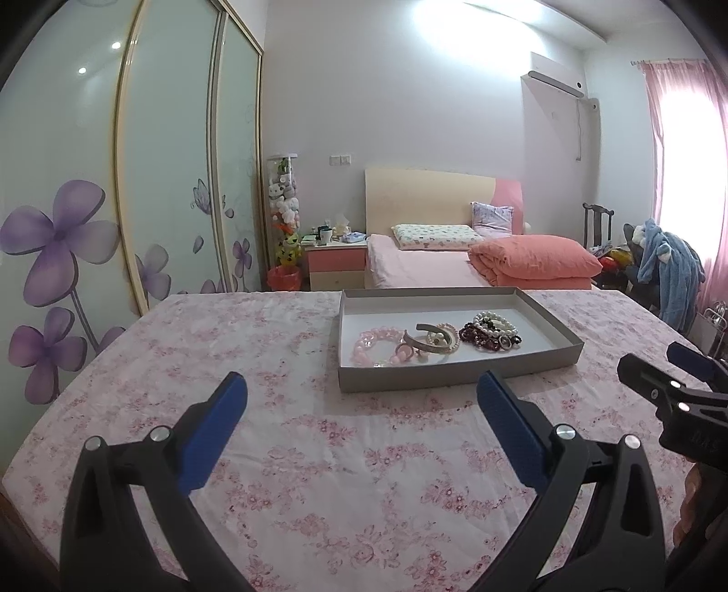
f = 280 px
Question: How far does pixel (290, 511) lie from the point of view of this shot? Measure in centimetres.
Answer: 15.8 cm

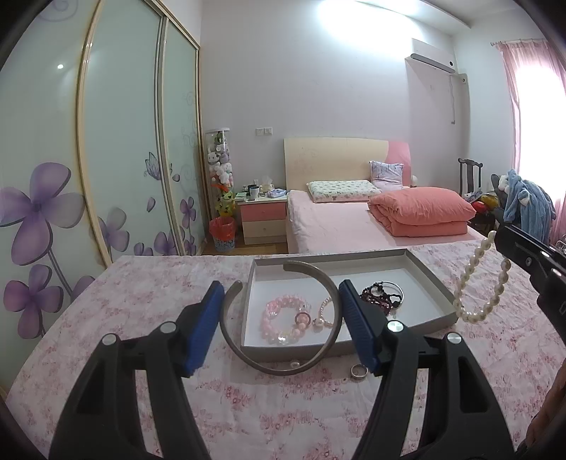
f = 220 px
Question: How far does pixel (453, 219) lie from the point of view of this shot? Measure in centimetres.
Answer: 110.1 cm

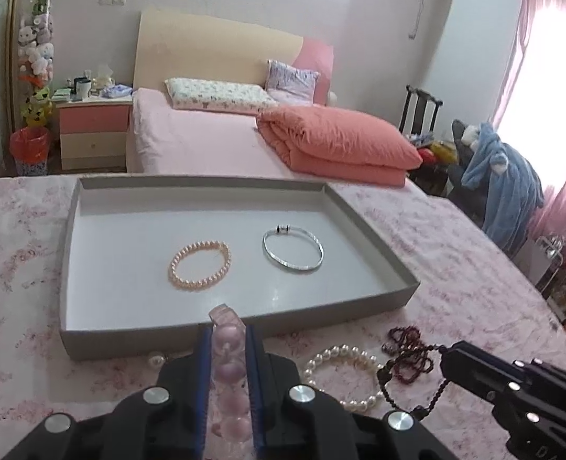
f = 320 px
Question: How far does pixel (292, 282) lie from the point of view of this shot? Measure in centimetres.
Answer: 31.0 cm

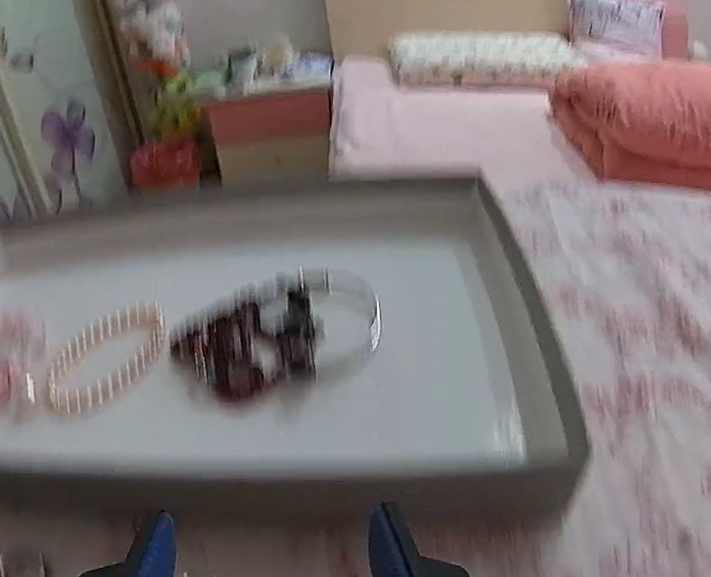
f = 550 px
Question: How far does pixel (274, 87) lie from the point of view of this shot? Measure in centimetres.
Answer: 184.1 cm

